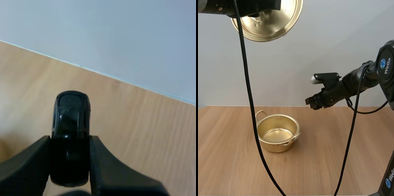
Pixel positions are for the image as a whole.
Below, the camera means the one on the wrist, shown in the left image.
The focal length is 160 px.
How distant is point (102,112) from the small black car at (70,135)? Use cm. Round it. As the crow flies, the small black car at (70,135) to point (102,112) is 13 cm.
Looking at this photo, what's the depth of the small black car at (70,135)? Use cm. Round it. From where the picture was taken, the small black car at (70,135) is about 11 cm away.
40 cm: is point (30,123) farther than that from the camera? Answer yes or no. no
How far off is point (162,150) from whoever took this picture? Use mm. Looking through the camera, point (162,150) is about 208 mm away.
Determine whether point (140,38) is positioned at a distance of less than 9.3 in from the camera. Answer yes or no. yes
